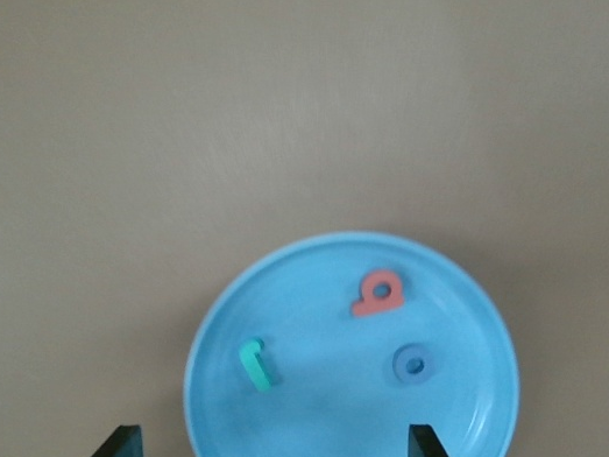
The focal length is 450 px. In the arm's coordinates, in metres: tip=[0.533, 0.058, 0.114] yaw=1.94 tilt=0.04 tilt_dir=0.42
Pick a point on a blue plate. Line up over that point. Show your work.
Blue plate: pixel (297, 433)
Going straight down, the gripper lands at: (288, 338)
Error right in the image ≈ 0.004 m
Error up in the image ≈ -0.062 m
Image right, in the arm's axes = (cos(yaw), sin(yaw)) = (cos(1.94), sin(1.94)) = (-0.361, 0.933)
Image up, in the arm's axes = (-sin(yaw), cos(yaw)) = (-0.933, -0.361)
Move = error right × image right + error up × image up = 0.004 × (-0.361, 0.933) + (-0.062) × (-0.933, -0.361) = (0.056, 0.026) m
Target = tip + move = (0.533, 0.058) + (0.056, 0.026) = (0.589, 0.084) m
Distance to move = √(0.056² + 0.026²) = 0.062 m
Lined up to begin with (within 0.02 m)? 0.062 ≥ 0.02, so no
